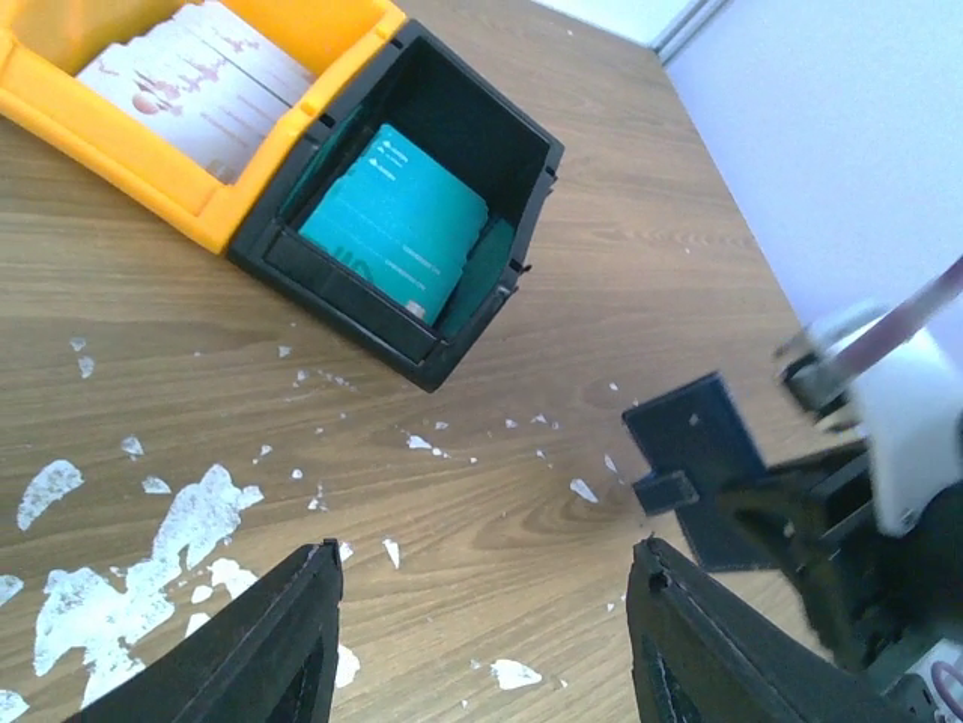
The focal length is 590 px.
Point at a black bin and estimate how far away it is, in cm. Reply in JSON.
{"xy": [416, 86], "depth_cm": 36.6}
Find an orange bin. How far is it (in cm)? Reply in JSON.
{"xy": [51, 38], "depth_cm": 25.9}
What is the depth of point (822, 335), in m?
0.21
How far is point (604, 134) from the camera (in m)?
0.58
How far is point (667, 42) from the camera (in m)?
0.78
